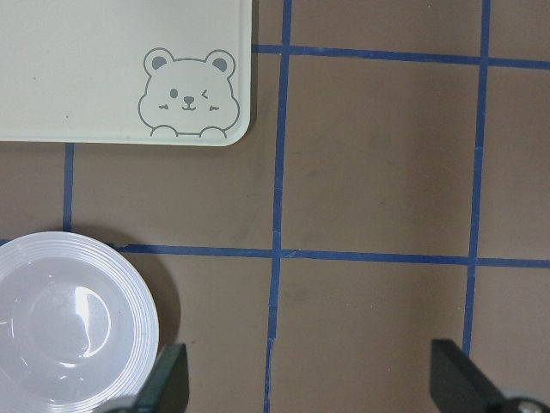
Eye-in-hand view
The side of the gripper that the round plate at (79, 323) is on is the left.
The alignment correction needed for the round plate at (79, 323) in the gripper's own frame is 24.4 centimeters left and 11.2 centimeters down.
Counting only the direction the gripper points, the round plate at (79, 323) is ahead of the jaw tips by 29.6 centimeters.
